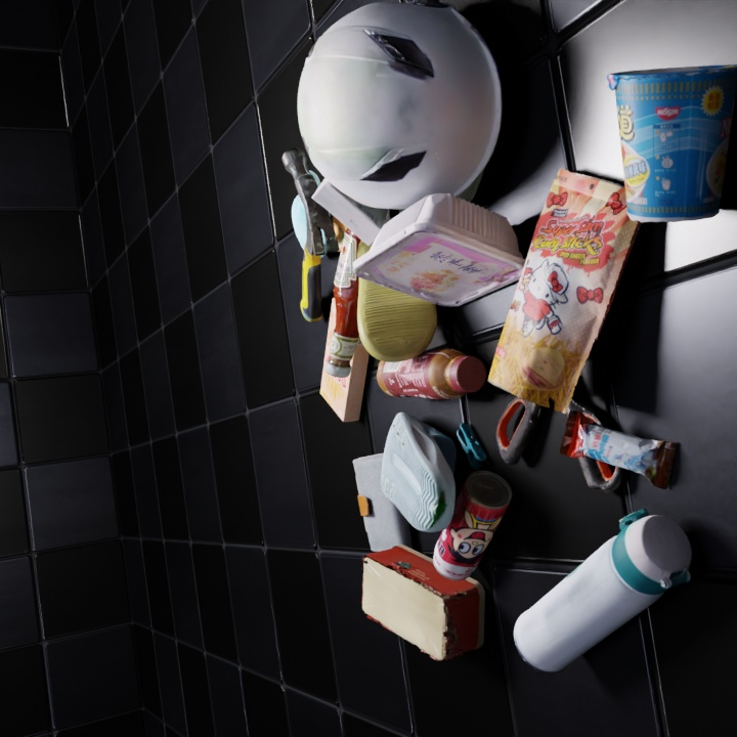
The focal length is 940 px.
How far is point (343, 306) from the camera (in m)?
1.182
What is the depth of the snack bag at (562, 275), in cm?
85.6
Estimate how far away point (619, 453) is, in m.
0.819
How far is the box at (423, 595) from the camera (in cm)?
112.8
